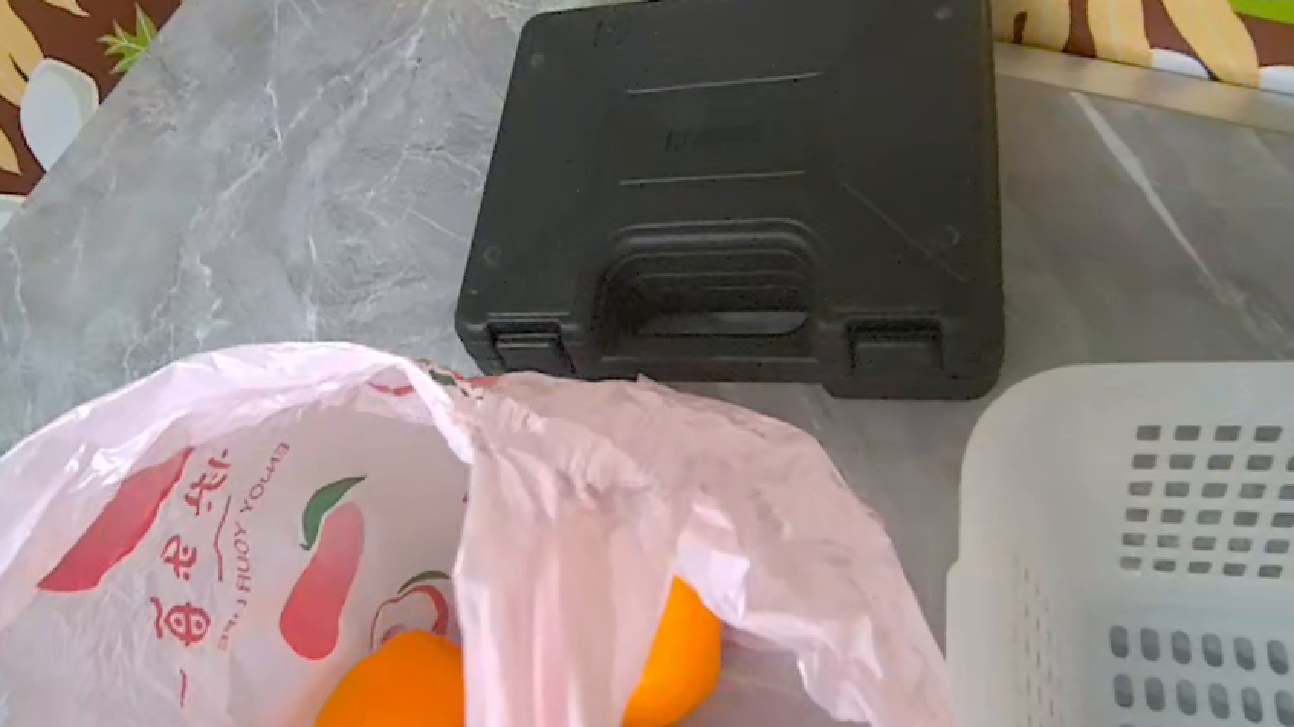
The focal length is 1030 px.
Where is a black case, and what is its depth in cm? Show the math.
Position in the image: (738, 208)
Endpoints: (488, 180), (996, 180)
Size in pixels = 996 - 488 = 508 px
Physical size: about 22.5 cm
Distance = focal length * physical size / size in pixels = 1030 * 22.5 / 508 = 45.6 cm
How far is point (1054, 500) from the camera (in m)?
0.33
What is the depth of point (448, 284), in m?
0.56
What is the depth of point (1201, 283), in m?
0.43
